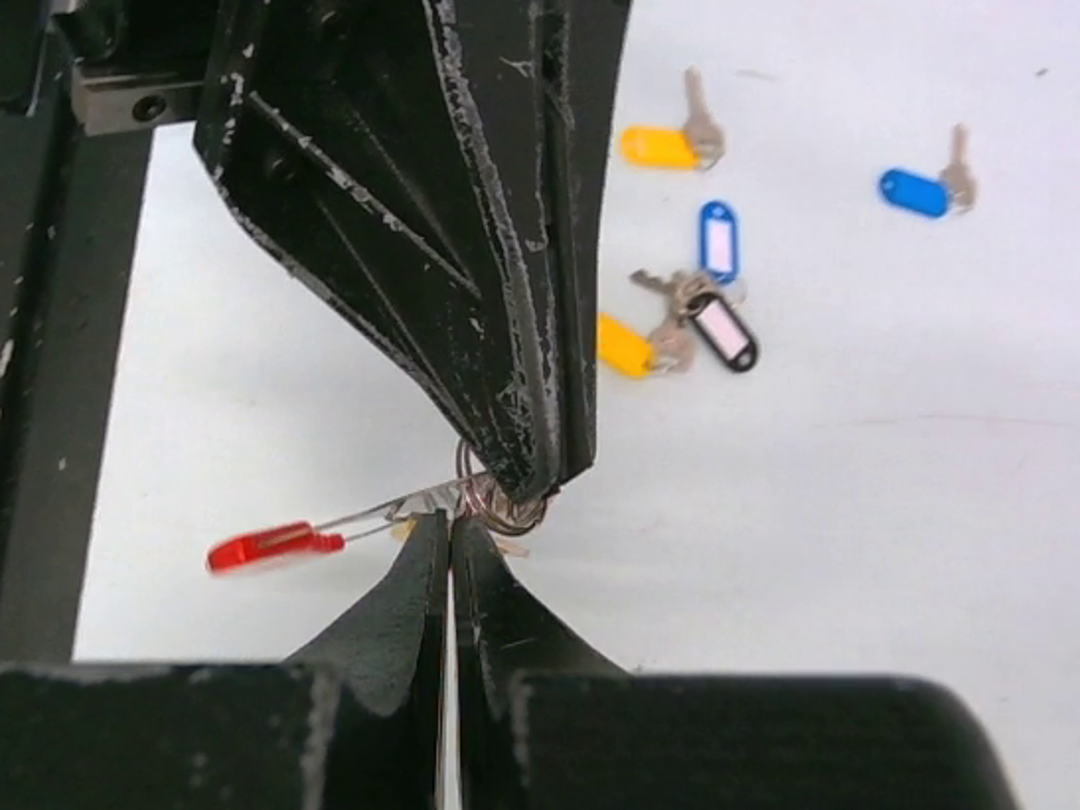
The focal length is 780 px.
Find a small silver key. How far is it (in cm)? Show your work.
Pixel: (699, 131)
Endpoints: (685, 87), (715, 162)
Size in the image = sqrt((715 - 685)^2 + (162 - 87)^2) = 81 px
Real size: about 4.6 cm
Depth = focal length * real size / size in the image = 780 * 4.6 / 81 = 44.3 cm
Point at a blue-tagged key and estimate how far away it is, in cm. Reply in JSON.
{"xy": [915, 192], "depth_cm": 44.9}
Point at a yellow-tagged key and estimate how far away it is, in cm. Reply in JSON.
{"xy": [648, 147], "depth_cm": 40.8}
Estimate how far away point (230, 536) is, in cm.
32.9
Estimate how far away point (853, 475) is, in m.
0.413
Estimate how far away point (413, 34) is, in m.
0.114
